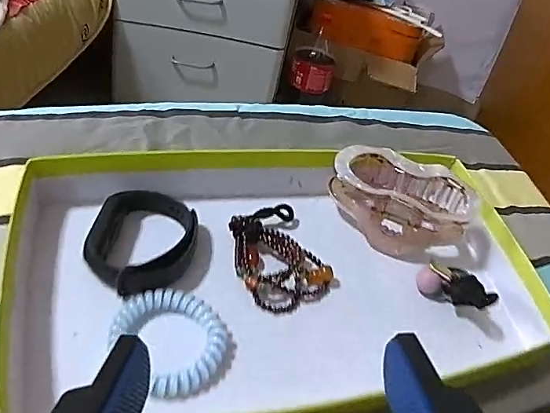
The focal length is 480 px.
In the photo, the black wristband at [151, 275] appears, relative to the tray at [308, 363], more to the left.
In this shot, the vertical image direction of the tray at [308, 363] with respect to the black wristband is down.
